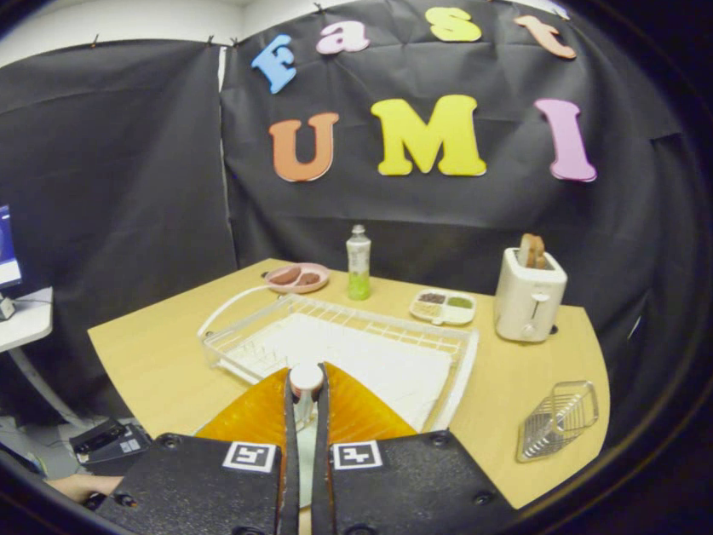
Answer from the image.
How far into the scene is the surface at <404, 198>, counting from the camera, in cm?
84.6 cm
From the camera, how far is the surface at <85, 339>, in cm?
57.9 cm
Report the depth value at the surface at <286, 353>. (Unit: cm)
46.0 cm
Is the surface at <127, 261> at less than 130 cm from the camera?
yes
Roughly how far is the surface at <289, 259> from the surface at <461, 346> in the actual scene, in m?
0.823 m
